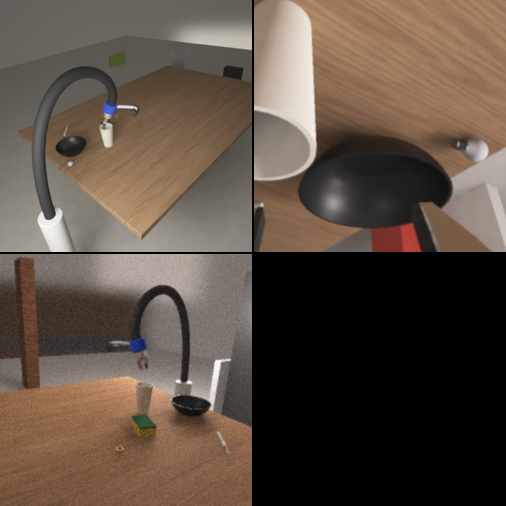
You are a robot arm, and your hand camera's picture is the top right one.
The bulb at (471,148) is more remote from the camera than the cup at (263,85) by 193 millimetres.
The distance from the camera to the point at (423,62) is 294 millimetres.
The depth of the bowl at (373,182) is 423 millimetres.
